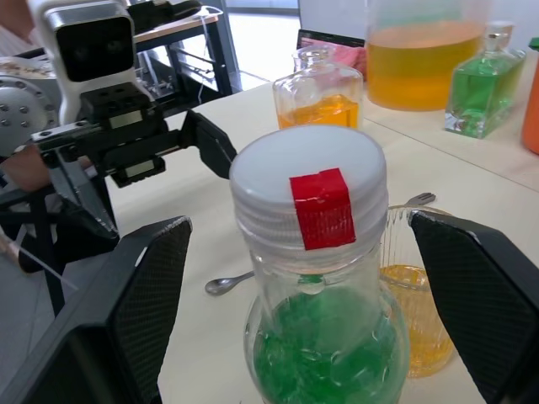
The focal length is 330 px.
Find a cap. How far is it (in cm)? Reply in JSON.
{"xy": [285, 220], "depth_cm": 6.9}
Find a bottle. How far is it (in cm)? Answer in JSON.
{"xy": [322, 94], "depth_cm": 36.7}
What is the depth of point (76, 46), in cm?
18.1
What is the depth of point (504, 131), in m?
0.430
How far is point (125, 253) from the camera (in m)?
0.069
